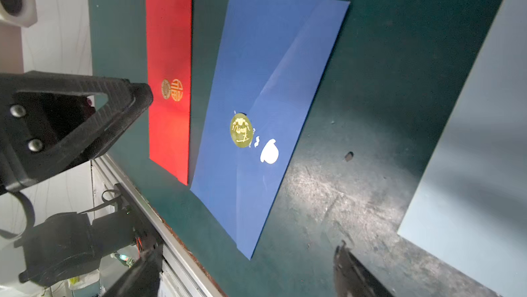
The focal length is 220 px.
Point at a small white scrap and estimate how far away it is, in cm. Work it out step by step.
Position in the image: (269, 151)
Endpoints: (267, 163), (273, 139)
Span in pixels = √((273 − 267)² + (163 − 139)²) = 25 px
True span ≈ 2.0 cm
Depth = focal length × true span / span in pixels = 220 × 2.0 / 25 = 17.6 cm
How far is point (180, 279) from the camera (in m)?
0.336
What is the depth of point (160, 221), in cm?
35.4
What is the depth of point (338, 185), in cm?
15.2
